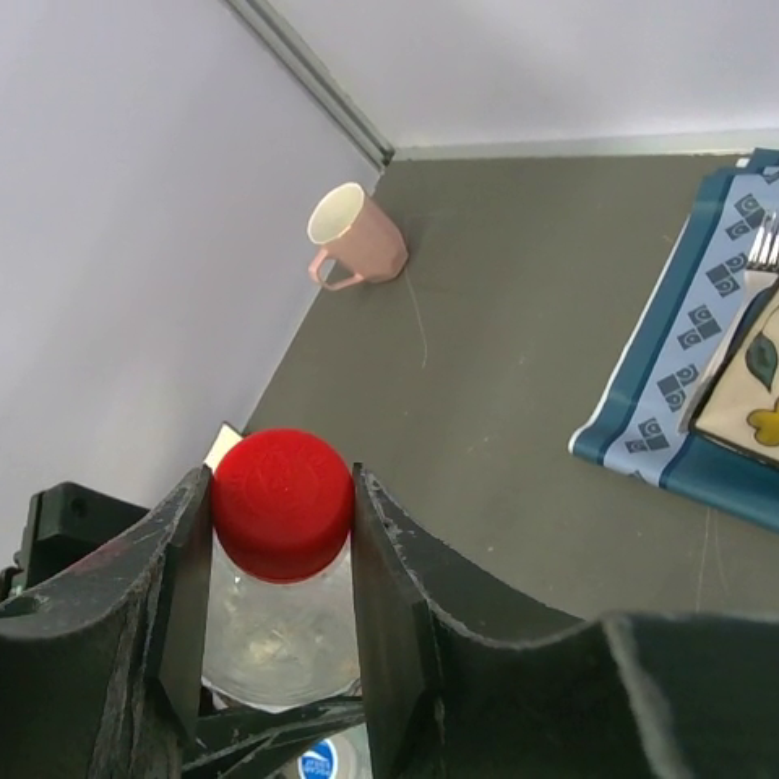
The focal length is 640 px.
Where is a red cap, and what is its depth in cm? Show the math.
Position in the image: (281, 487)
Edge pixels: (282, 429), (282, 581)
Span in pixels = 581 - 429 = 152 px
Real span ≈ 3.3 cm
Distance = focal length × real span / span in pixels = 640 × 3.3 / 152 = 13.9 cm
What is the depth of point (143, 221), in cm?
77.8
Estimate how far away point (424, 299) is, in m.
0.747
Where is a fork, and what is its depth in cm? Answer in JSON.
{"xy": [773, 244], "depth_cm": 50.1}
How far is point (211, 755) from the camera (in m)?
0.206
